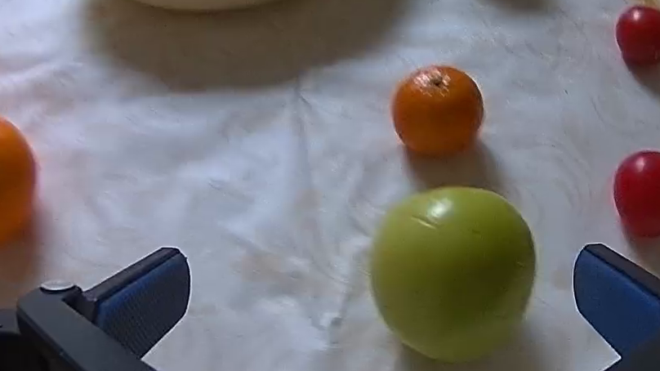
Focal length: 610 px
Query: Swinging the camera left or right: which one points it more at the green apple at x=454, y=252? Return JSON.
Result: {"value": "right"}
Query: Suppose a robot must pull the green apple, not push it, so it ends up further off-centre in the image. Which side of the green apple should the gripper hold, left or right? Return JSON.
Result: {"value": "right"}
